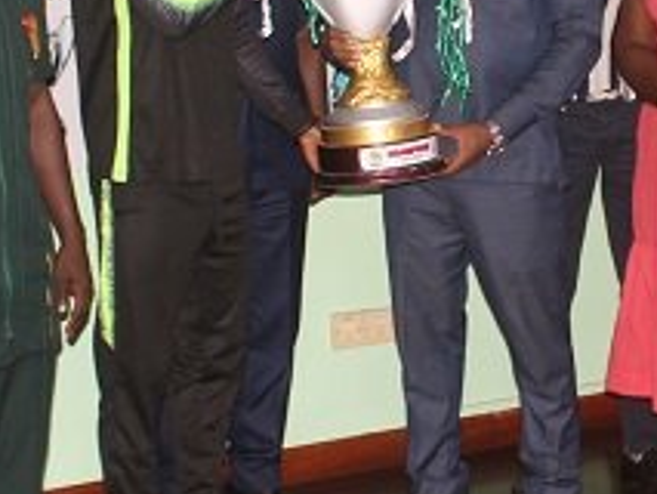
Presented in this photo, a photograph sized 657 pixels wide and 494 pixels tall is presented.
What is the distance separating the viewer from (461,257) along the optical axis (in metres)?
4.36

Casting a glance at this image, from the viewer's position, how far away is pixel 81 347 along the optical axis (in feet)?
16.1

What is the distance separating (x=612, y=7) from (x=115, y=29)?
4.34 feet

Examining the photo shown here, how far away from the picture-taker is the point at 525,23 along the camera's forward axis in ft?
13.7

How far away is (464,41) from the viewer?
4153mm

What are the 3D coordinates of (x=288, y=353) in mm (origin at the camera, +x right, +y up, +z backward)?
(-90, -244, -4703)

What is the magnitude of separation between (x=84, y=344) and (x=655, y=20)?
160 centimetres

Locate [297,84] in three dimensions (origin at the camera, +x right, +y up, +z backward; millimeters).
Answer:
(-65, 345, -4329)

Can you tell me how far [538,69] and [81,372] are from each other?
1.42m

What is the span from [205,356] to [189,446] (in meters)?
0.20

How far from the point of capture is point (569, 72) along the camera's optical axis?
4166mm

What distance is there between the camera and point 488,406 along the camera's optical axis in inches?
215

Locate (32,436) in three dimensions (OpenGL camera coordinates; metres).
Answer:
(-0.51, -0.33, -3.59)

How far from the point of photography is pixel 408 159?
3.94 metres

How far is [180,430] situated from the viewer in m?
4.15

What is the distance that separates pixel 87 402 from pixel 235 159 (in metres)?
1.17

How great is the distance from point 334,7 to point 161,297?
661mm

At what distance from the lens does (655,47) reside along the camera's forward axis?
4.29 m
